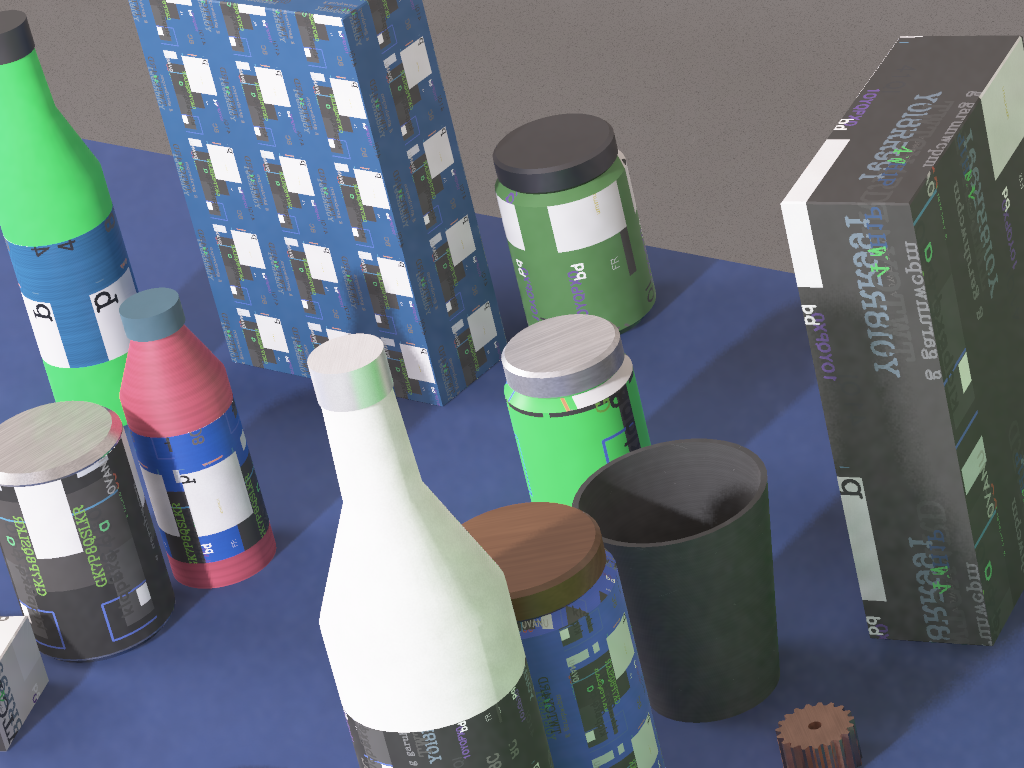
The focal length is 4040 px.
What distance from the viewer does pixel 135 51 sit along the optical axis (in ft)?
15.234

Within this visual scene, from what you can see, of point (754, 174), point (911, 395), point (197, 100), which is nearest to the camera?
point (911, 395)

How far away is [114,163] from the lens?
2.471 metres

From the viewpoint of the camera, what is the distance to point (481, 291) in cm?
212.6

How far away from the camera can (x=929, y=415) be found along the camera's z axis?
1.762 meters

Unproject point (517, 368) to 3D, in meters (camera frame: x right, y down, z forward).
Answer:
(0.003, -0.007, 1.928)

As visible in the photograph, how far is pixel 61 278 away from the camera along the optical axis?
213.1 centimetres

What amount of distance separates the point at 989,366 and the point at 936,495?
0.065 meters

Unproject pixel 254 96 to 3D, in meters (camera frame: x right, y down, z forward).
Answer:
(-0.133, -0.148, 2.082)

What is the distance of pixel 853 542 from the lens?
181.8 cm

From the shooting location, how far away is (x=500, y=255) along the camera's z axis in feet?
7.394

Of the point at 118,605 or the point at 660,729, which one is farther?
the point at 118,605

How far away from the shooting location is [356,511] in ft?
5.132

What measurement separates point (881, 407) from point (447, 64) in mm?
2689

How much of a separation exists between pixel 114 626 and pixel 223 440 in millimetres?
105

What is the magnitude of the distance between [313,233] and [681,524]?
1.160 feet

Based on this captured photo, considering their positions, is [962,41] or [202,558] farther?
[202,558]
